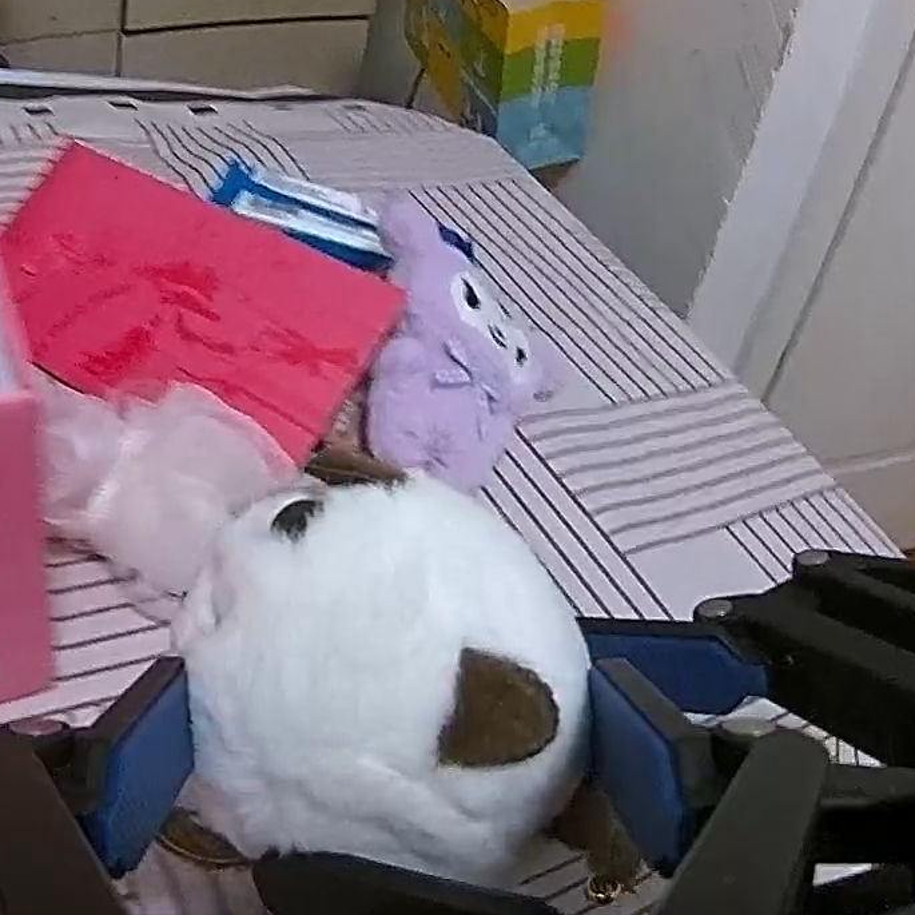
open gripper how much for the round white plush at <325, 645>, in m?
0.060 metres.
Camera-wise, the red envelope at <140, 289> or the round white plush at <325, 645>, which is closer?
The round white plush.
